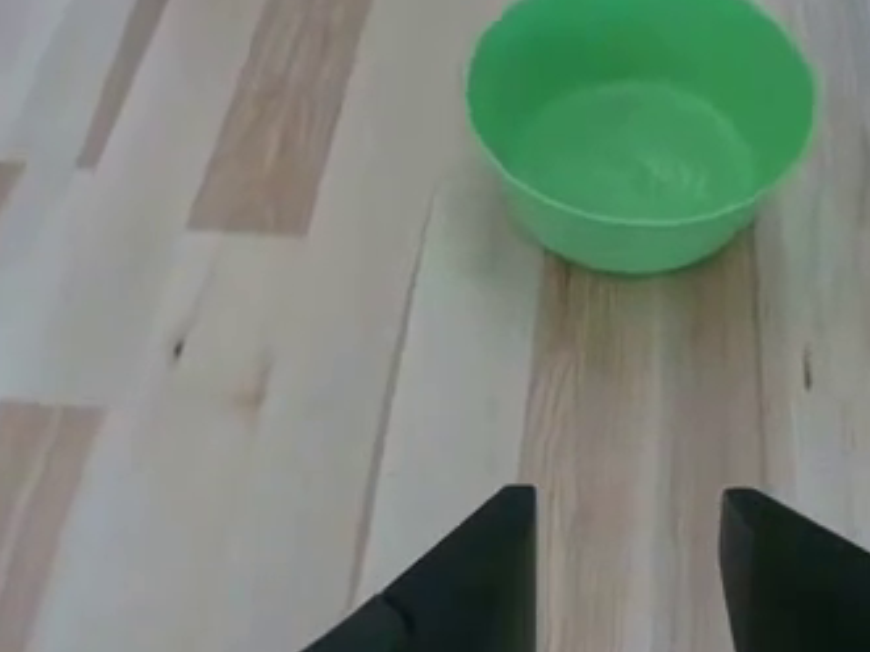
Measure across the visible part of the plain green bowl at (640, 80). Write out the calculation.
Real size: about 11.3 cm
Edges: (505, 178), (791, 45)
Size in pixels = sqrt((791 - 505)^2 + (178 - 45)^2) = 315 px
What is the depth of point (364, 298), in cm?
30.2
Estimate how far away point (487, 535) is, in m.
0.089
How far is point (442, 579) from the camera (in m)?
0.078
